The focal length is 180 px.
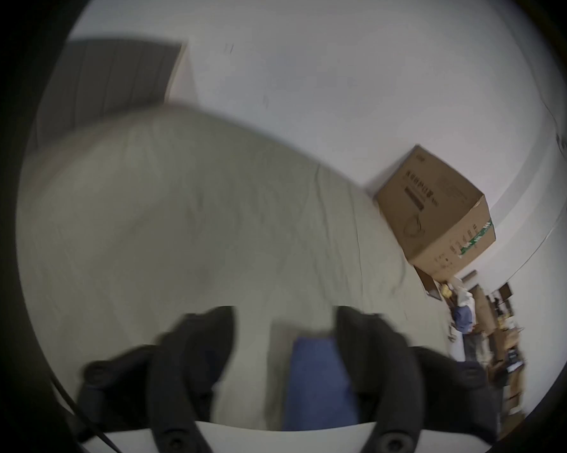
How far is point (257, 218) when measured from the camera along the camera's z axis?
400 mm

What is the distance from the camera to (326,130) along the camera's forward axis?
91.4 cm

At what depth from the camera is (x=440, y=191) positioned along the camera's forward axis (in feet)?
2.17

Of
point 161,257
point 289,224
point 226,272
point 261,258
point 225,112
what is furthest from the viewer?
point 225,112

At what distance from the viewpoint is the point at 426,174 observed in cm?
77.6

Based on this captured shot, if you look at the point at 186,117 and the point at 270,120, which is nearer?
the point at 186,117

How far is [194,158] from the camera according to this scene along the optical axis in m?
0.45

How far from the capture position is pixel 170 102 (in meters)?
0.72

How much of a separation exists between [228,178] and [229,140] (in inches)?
11.17

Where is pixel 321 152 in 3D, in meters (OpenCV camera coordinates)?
(0.229, -0.442, 1.007)

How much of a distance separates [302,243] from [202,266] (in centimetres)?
23.2

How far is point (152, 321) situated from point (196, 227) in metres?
0.18

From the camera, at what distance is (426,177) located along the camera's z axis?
774 millimetres

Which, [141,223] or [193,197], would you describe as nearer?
[141,223]

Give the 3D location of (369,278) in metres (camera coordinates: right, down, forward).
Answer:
(0.245, 0.147, 0.460)

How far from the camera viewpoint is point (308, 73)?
0.70 meters

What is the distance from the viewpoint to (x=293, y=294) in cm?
30.9

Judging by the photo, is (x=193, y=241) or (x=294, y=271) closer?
(x=193, y=241)

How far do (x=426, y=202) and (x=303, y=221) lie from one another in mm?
741

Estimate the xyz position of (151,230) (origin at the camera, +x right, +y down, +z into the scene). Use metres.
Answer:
(-0.220, 0.005, 0.249)

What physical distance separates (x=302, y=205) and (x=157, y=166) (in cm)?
41.1

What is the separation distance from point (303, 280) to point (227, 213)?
0.681 feet

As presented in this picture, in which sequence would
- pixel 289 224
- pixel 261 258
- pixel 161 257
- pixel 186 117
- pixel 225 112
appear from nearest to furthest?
pixel 161 257 < pixel 261 258 < pixel 289 224 < pixel 186 117 < pixel 225 112
